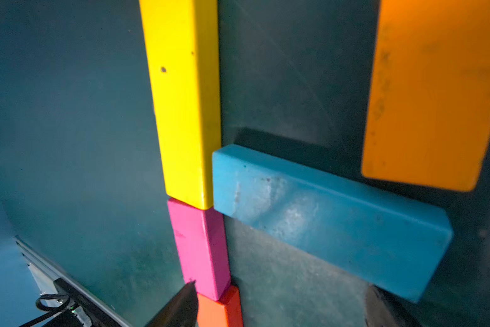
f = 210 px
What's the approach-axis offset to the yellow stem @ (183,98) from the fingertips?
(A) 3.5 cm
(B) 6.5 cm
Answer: (A)
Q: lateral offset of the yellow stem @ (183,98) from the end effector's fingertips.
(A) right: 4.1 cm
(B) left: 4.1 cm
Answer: (B)
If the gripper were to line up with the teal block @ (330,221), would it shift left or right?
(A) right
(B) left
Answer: (A)
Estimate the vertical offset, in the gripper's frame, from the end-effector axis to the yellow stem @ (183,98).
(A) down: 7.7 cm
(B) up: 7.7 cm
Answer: (B)
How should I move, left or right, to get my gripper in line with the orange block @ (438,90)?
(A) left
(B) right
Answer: (B)
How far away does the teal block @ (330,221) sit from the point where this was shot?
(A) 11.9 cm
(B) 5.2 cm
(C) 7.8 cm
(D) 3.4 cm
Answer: (C)
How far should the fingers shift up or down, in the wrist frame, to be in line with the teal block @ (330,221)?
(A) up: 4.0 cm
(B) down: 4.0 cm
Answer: (A)
